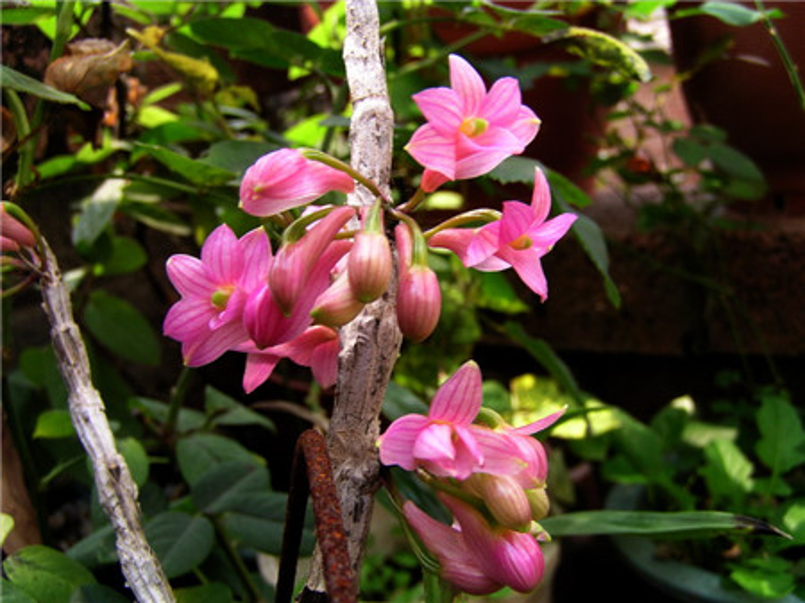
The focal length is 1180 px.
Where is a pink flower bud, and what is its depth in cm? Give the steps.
Location: (288, 183)
Edges: (240, 190), (349, 176)
Size in the image = sqrt((349 - 240)^2 + (190 - 176)^2) = 110 px
Real size: about 2.6 cm
Distance from the camera = focal length * real size / size in the image = 1180 * 2.6 / 110 = 27.9 cm
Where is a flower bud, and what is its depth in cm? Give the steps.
Location: (417, 303)
Edges: (417, 340), (419, 267)
Size in the image = sqrt((419 - 417)^2 + (340 - 267)^2) = 73 px
Real size: about 1.7 cm
Distance from the camera = focal length * real size / size in the image = 1180 * 1.7 / 73 = 27.5 cm
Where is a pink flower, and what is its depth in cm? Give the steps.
Location: (512, 238)
Edges: (432, 246), (575, 219)
Size in the image = sqrt((575 - 432)^2 + (246 - 219)^2) = 146 px
Real size: about 3.6 cm
Distance from the camera = focal length * real size / size in the image = 1180 * 3.6 / 146 = 29.1 cm
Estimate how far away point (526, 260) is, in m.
0.294
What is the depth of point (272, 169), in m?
0.271
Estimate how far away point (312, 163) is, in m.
0.279
